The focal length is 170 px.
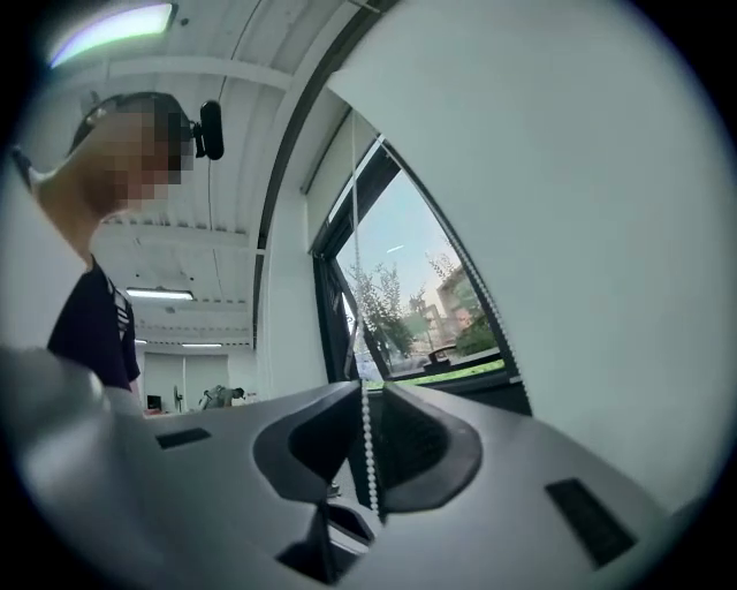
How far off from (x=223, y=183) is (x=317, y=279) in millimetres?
1464

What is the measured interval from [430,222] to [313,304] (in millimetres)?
644

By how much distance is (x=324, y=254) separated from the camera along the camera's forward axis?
95.1 cm

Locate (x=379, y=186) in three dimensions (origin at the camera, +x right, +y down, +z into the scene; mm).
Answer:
(36, -455, 637)

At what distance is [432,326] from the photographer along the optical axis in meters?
0.62

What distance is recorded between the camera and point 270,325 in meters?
0.68

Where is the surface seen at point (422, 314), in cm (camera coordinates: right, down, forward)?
(19.7, 6.4, 64.7)

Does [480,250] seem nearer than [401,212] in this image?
Yes

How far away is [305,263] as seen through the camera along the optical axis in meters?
0.93

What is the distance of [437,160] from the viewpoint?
0.252 feet

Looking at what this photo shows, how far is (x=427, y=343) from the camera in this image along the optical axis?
639mm

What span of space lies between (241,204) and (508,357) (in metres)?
2.22

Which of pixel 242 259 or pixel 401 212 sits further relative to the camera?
pixel 242 259

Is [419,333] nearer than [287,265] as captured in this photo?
Yes

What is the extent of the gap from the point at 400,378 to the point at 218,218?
7.502 feet

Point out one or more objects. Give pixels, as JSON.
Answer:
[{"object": "chain", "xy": [366, 449]}]

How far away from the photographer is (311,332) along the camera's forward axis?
77.5 cm

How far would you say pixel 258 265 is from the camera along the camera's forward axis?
2095 millimetres
